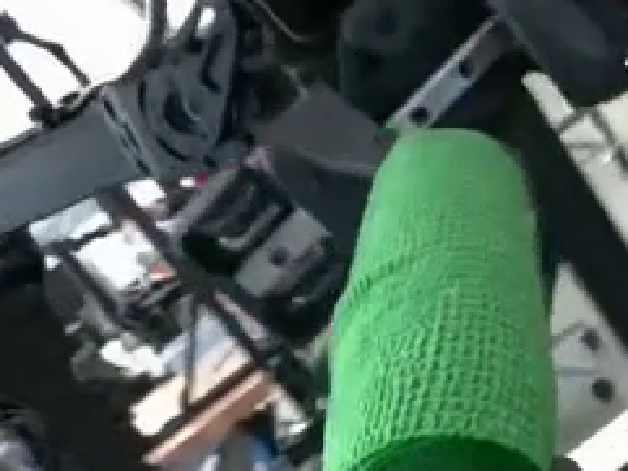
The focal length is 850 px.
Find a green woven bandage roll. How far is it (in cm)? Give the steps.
Position in the image: (441, 396)
Edge pixels: (327, 424), (553, 430)
Span in pixels = √((553 − 327)² + (430 − 424)²) = 226 px
Actual span ≈ 3.0 cm
Distance = focal length × actual span ÷ span in pixels = 850 × 3.0 ÷ 226 = 11.3 cm
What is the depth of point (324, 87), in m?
0.244
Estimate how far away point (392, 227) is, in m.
0.144
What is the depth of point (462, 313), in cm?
12.0
